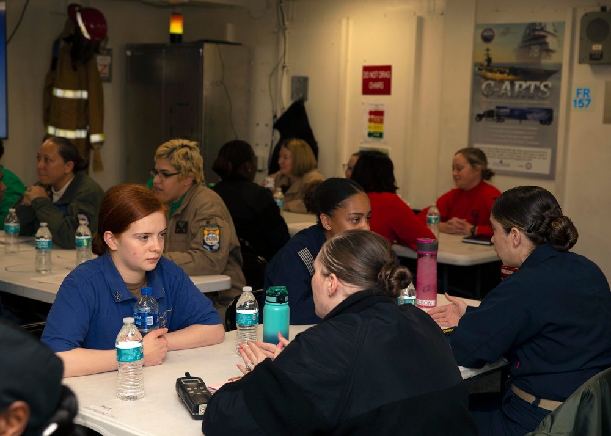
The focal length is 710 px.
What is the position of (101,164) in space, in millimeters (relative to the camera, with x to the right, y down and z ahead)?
(-2028, -532, 7082)

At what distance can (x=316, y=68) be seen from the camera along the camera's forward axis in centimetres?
729

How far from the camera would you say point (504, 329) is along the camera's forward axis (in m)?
2.29

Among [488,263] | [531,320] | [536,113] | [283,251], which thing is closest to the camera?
[531,320]

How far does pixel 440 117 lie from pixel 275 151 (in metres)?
1.79

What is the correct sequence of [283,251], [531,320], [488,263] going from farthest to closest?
1. [488,263]
2. [283,251]
3. [531,320]

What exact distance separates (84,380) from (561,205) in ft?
14.7

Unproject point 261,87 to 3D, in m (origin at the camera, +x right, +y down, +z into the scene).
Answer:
(-0.47, -1.40, 7.62)

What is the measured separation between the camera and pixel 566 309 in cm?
229

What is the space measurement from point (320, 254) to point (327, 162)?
17.6 feet

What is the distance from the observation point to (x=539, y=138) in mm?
5797

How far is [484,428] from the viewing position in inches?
95.3

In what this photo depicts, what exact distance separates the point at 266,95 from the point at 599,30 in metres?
3.49

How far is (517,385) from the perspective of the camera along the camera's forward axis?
93.8 inches

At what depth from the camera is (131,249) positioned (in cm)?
237

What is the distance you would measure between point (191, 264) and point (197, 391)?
5.44ft

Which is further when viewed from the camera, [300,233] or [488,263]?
[488,263]

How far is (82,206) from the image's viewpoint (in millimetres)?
4223

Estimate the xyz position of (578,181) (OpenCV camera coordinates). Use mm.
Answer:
(2151, -286, 5598)

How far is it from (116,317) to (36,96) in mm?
5035

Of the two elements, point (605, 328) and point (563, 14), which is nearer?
point (605, 328)

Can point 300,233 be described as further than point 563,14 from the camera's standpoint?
No

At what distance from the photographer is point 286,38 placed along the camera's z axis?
7.48 metres
